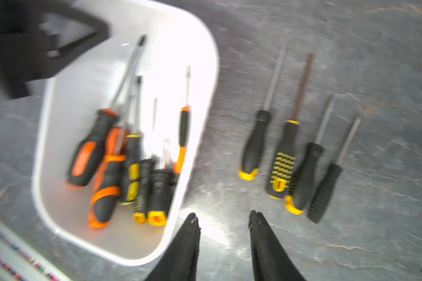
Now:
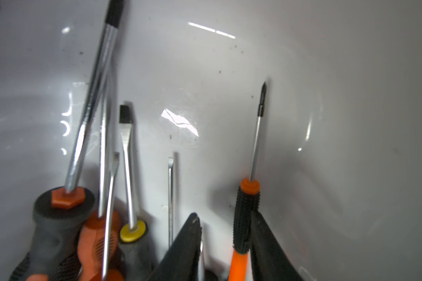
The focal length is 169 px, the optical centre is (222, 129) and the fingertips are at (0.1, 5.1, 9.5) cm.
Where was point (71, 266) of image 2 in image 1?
[103, 144]
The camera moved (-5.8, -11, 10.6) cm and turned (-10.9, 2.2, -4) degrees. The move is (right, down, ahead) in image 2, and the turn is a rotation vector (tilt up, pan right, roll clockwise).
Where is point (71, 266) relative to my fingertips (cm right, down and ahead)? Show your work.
In image 1: (103, 144)
Lens distortion: small
Without the rotation = (103, 144) rotated by (10.9, -2.2, 4) degrees = (93, 103)
Disparity in y = 103 - 266 = -163 px
Pixels from centre = 103 - 129 = -26 px
Depth = (focal length * move down - pixels from centre * move ahead) / disparity = (169 * (-11) - (-26) * 10.6) / (-163) = (-1859 - (-275.6)) / (-163) = -1583.4 / (-163) = 9.7 cm
Right of the camera ~ -8.7 cm
Down from the camera ~ 7.4 cm
Offset = (right, down, depth) - fingertips = (-8.7, 7.4, 9.7) - (0.1, 5.1, 9.5) = (-8.8, 2.3, 0.2) cm
Between the fingers? no
